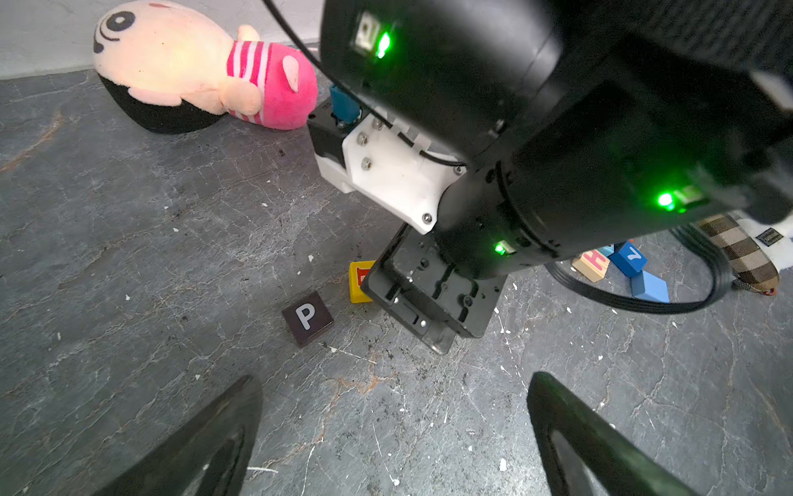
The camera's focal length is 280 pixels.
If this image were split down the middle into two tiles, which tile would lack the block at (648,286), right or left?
Left.
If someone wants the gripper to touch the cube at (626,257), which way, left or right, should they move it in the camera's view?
Right.
